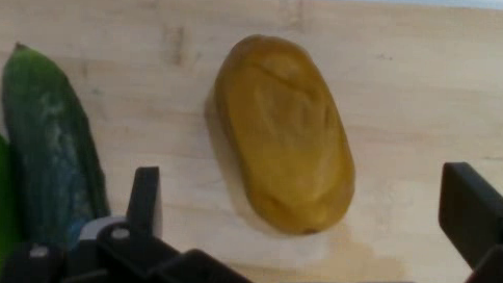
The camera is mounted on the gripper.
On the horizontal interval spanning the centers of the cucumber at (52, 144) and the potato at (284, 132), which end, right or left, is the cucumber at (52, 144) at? Left.
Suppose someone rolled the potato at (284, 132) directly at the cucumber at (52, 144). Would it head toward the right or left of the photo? Left.
